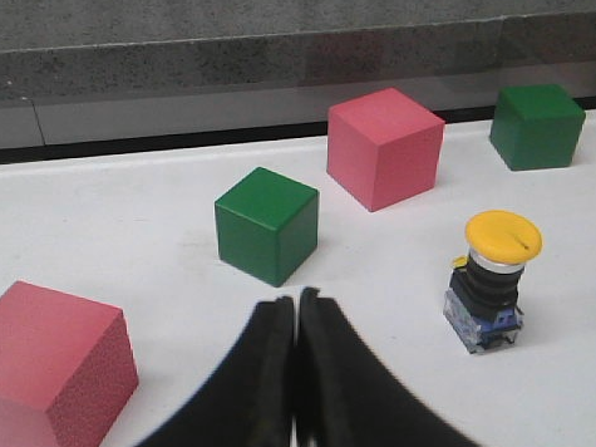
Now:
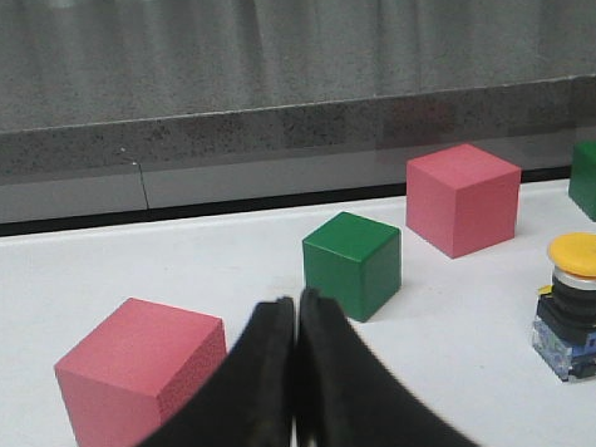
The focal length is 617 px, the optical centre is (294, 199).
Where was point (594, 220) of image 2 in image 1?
[512, 169]
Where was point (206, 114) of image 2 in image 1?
[106, 46]
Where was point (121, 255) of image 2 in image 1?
[14, 203]
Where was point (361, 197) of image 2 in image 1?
[280, 137]
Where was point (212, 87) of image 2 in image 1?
[114, 7]
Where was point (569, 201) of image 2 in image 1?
[489, 147]
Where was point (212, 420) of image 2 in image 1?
on the gripper
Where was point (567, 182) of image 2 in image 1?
[490, 124]
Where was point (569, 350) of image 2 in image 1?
[478, 327]
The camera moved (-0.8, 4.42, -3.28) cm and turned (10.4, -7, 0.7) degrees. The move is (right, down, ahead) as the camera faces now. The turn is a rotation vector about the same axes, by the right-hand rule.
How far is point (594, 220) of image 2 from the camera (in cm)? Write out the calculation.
In image 1: (512, 169)
Lens distortion: small
Corrected for the turn = (512, 169) rotated by (-10.4, 7, -0.7) degrees = (604, 280)
Shift in y = 280 − 220 = 60 px
Pixels from centre = 280 − 199 = 81 px
Depth = (focal length × move down − pixels from centre × move ahead) / shift = (617 × 4.42 − 81 × (-3.28)) / 60 = (2727.14 − (-265.68)) / 60 = 2992.82 / 60 = 49.9 cm
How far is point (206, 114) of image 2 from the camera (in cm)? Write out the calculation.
In image 1: (106, 46)
Lens distortion: small
Corrected for the turn = (106, 46) rotated by (-10.4, 7, -0.7) degrees = (189, 165)
Shift in y = 165 − 114 = 51 px
Pixels from centre = 165 − 199 = -34 px
Depth = (focal length × move down − pixels from centre × move ahead) / shift = (617 × 4.42 − (-34) × (-3.28)) / 51 = (2727.14 − 111.52) / 51 = 2615.62 / 51 = 51.3 cm
